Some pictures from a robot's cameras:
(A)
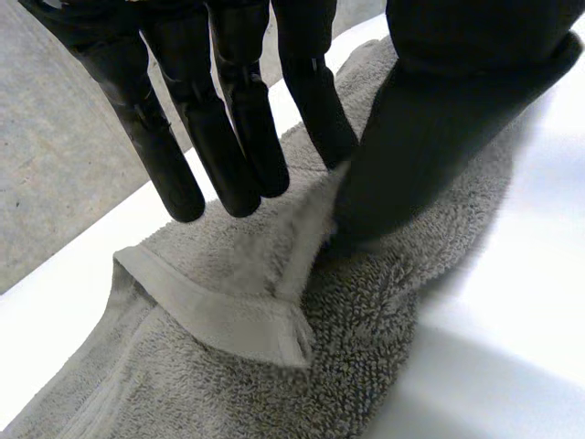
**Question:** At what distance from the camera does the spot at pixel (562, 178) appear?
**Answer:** Relative to the camera, the spot at pixel (562, 178) sits at a depth of 23.9 centimetres.

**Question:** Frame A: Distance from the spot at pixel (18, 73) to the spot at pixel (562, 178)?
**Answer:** The estimated distance from the spot at pixel (18, 73) to the spot at pixel (562, 178) is 73.6 centimetres.

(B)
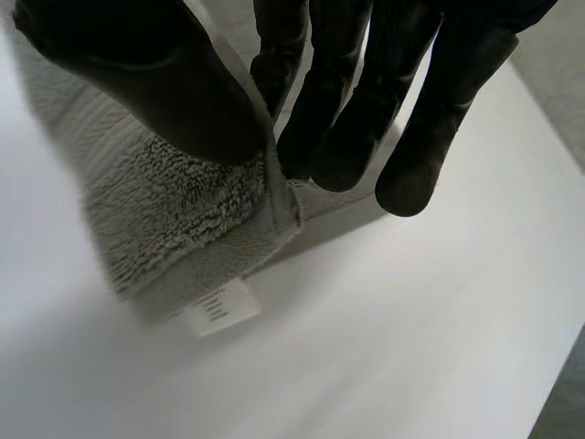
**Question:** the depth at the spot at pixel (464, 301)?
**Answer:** Measured from the camera, the spot at pixel (464, 301) is 33.7 centimetres away.

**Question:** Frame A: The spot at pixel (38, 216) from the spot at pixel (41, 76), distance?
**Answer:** Measured point to point, the spot at pixel (38, 216) and the spot at pixel (41, 76) are 23.4 centimetres apart.

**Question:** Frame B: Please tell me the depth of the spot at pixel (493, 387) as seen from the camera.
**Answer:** From the lens, the spot at pixel (493, 387) is about 32.4 centimetres away.

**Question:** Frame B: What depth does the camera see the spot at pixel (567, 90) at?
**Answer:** From where the picture was taken, the spot at pixel (567, 90) is about 56.2 centimetres away.

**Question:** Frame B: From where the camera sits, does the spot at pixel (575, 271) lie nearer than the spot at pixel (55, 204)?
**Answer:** no

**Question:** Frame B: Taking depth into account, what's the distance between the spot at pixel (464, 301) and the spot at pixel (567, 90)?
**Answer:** A string stretched from the spot at pixel (464, 301) to the spot at pixel (567, 90) would measure 45.0 centimetres.

